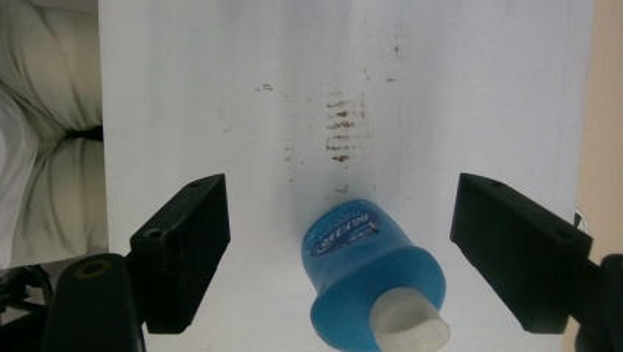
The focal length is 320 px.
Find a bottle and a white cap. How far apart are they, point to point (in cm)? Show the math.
Bottle: at (375, 275), depth ≈ 17.3 cm
White cap: at (409, 327), depth ≈ 13.8 cm
Offset across the image ≈ 1.4 cm
Depth offset = 17.3 - 13.8 = 3.5 cm
Distance = √(offset across the image² + depth offset²) = √(1.4² + 3.5²) = 3.8 cm
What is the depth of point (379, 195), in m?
0.339
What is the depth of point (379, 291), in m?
0.170
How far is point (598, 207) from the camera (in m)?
0.358
